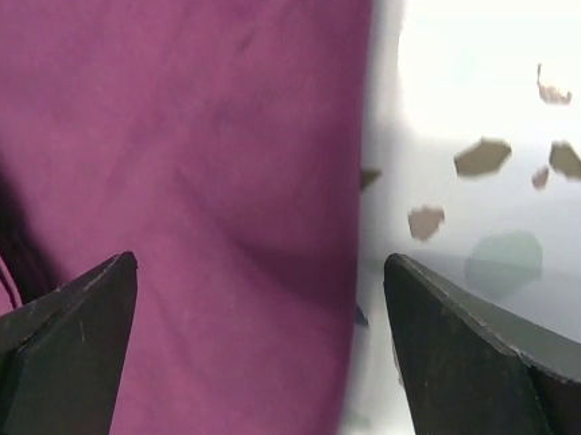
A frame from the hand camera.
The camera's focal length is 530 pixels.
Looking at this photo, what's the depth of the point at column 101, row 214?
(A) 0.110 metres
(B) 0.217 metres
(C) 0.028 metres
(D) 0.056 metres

B

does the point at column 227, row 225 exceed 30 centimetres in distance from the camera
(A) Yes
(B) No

B

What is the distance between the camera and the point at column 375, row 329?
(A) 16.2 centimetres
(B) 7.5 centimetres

A

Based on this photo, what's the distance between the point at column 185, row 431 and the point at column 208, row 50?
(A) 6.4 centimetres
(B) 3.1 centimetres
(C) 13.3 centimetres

C

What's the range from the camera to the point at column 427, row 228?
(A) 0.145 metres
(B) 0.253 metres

A

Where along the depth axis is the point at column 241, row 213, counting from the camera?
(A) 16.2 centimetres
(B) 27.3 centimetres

A

